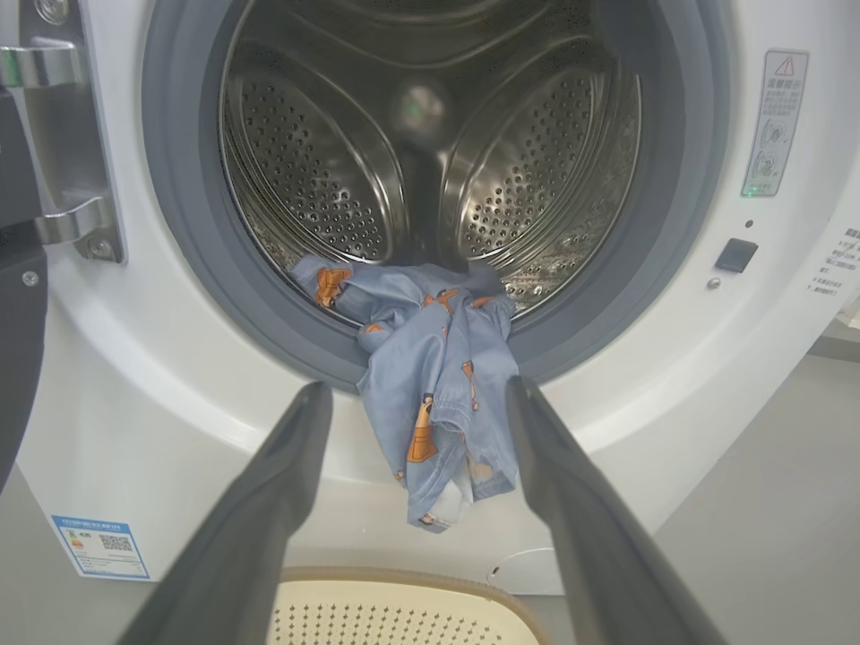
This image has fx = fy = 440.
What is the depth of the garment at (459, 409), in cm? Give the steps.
Real size ~ 19.4 cm
Endpoints: (391, 267), (499, 493)
Apparent size = sqrt((499 - 391)**2 + (493 - 267)**2) = 250 px
Distance = focal length * real size / apparent size = 440 * 19.4 / 250 = 34.1 cm
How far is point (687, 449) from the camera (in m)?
0.361
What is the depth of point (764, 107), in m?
0.228
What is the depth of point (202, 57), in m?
0.200
